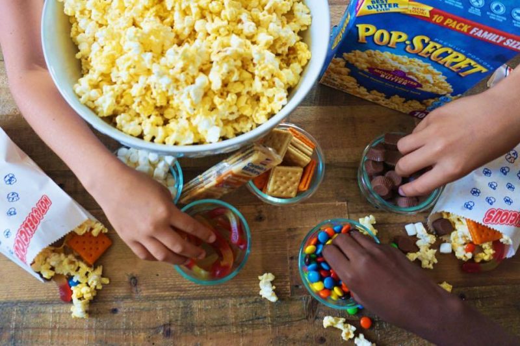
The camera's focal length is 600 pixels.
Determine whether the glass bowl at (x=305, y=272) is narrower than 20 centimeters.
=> Yes
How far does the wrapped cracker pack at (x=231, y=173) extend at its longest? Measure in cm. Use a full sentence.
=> Judging from the image, the wrapped cracker pack at (x=231, y=173) is about 11.6 centimeters long.
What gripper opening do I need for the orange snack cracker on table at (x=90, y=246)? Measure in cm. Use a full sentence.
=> Width-wise, the orange snack cracker on table at (x=90, y=246) comes in at 3.7 centimeters.
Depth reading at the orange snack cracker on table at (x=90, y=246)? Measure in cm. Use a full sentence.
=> The orange snack cracker on table at (x=90, y=246) appears at a camera distance of 68.9 centimeters.
